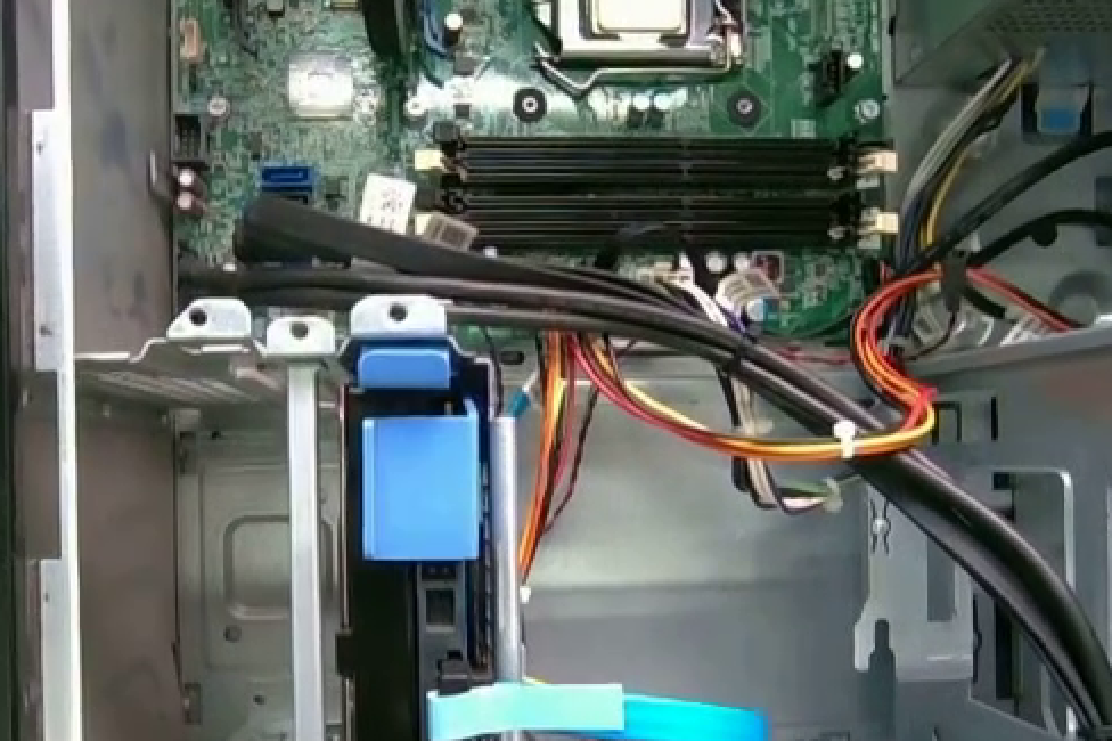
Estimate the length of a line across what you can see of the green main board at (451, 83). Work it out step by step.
True size ≈ 24.5 cm
Endpoints: (174, 83), (880, 83)
Size in pixels = 880 - 174 = 706 px
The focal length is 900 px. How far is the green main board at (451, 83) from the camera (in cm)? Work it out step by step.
Depth = focal length · true size / size in pixels = 900 · 24.5 / 706 = 31.2 cm
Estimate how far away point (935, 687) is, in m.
0.291
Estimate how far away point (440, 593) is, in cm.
17.0
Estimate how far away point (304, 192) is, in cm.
29.9
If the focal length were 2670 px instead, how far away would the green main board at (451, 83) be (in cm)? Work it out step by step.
Depth = focal length · true size / size in pixels = 2670 · 24.5 / 706 = 92.7 cm
